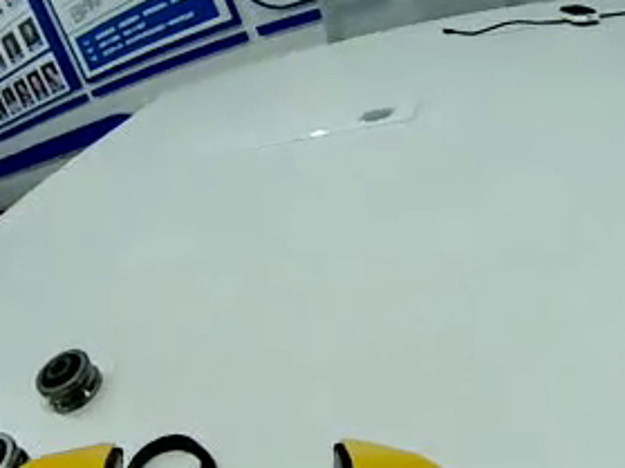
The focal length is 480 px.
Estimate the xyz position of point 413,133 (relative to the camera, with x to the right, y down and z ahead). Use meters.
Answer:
(0.103, -0.100, 0.462)

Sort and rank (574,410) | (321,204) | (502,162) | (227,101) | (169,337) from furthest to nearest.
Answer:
(227,101), (321,204), (502,162), (169,337), (574,410)

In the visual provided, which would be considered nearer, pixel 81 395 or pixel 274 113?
pixel 81 395

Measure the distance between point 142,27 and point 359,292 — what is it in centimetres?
258.2

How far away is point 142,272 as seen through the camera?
38.7cm

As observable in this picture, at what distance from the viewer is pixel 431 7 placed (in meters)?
0.973

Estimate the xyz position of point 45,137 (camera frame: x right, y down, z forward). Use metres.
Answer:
(-1.923, -0.712, 3.013)

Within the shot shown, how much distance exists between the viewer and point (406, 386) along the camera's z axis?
0.212m

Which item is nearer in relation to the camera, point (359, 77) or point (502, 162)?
point (502, 162)

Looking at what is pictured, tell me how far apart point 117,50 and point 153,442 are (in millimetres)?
2770

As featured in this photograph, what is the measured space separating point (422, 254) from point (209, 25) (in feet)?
7.702

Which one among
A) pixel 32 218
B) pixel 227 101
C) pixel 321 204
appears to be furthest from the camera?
pixel 227 101

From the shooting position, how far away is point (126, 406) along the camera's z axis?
0.813 ft

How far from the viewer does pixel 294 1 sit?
210.1 centimetres

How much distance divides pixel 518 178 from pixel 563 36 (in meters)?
0.444

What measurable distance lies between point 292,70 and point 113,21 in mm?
2020

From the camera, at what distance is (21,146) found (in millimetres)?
3117

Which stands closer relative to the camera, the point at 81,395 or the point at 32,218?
the point at 81,395

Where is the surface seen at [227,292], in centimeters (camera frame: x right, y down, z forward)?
(-5.8, 4.1, 32.3)

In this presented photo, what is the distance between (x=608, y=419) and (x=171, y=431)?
0.209m

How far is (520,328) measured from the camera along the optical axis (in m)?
0.217

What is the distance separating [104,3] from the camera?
229.6cm

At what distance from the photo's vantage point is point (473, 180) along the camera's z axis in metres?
0.350
